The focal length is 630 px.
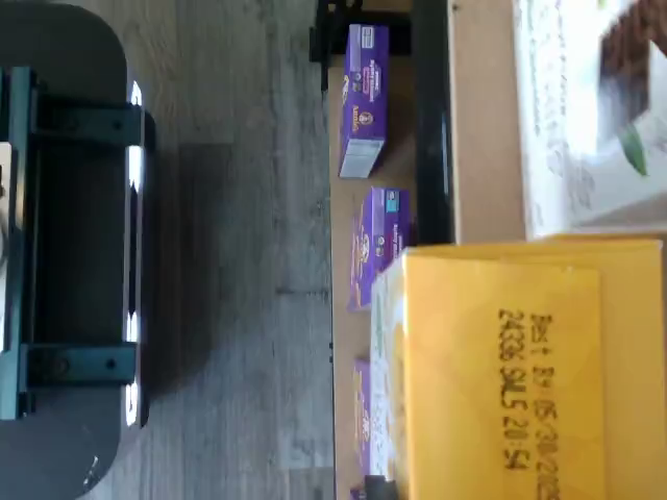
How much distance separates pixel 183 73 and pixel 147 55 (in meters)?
0.064

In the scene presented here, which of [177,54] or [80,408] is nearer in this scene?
[80,408]

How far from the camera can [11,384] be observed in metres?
0.560

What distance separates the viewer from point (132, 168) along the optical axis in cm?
67.0

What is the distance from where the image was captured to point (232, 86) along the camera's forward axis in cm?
102.6

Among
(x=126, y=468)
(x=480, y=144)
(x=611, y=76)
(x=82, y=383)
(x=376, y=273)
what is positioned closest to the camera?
(x=611, y=76)

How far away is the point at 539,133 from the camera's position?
25.4 cm

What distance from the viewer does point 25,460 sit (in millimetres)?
616

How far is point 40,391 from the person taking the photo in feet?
2.039

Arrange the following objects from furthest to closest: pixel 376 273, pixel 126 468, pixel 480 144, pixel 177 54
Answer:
pixel 177 54 → pixel 126 468 → pixel 376 273 → pixel 480 144

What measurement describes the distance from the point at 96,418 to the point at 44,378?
0.067m

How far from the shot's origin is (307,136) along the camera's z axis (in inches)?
40.52

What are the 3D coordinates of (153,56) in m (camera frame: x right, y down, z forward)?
(-0.304, -0.329, 1.019)

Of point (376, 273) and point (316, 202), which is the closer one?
point (376, 273)

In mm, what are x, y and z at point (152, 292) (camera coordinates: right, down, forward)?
(-291, 47, 964)

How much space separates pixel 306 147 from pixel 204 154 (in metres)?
0.164

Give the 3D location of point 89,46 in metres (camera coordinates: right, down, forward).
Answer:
(-0.265, -0.225, 0.663)

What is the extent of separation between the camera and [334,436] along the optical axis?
921 millimetres

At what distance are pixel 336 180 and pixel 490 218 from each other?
0.690m

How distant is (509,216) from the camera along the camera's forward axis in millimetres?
274

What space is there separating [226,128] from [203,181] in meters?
0.095

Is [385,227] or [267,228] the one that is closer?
[385,227]

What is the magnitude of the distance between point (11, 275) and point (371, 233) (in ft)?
1.229
